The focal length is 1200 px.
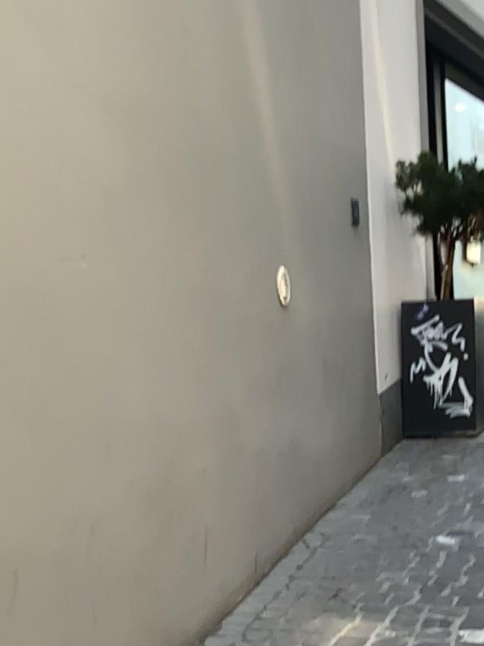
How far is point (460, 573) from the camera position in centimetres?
406

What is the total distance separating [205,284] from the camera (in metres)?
3.92

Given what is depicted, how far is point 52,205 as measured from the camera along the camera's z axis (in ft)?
9.52

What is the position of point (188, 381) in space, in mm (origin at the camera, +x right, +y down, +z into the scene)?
(-167, 180, 3721)

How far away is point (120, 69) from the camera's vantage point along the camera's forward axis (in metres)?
3.35

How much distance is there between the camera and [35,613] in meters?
2.66

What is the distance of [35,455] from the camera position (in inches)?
107

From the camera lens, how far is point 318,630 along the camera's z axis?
361cm

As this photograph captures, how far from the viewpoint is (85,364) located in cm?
302

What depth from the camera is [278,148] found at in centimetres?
483
